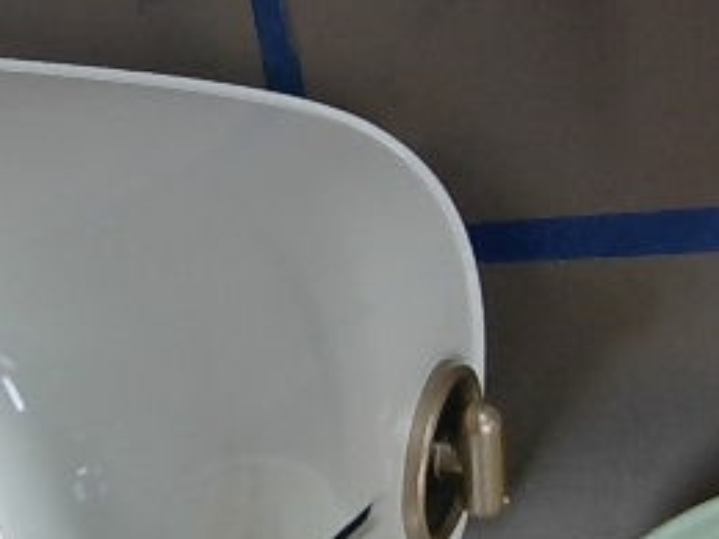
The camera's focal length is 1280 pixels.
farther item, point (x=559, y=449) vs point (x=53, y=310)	point (x=559, y=449)
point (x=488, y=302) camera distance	12.1 inches
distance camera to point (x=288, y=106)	11.2 inches
